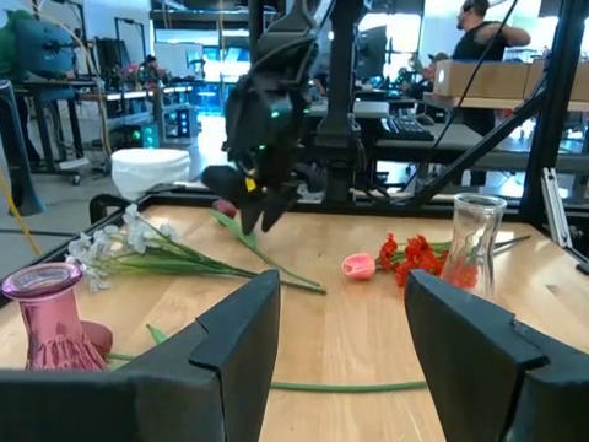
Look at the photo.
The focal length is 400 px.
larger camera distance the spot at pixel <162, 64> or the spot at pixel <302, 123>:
the spot at pixel <162, 64>
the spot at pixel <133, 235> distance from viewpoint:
541 millimetres
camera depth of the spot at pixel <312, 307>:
456 millimetres
